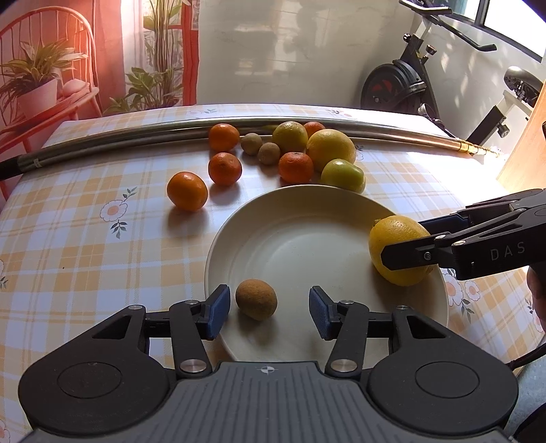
Input: The spot at [313, 146] closer than the spot at [322, 213]? Reply YES or NO.
Output: NO
Input: By what amount is the spot at [258, 92] deeper than the spot at [89, 85]? Use a full sentence.
Output: The extra depth of the spot at [258, 92] over the spot at [89, 85] is 740 mm.
Input: Is the spot at [95, 91] or the spot at [235, 46] the nearer one? Use a full sentence.
Output: Weighing the spot at [95, 91] against the spot at [235, 46] for camera distance, the nearer is the spot at [95, 91].
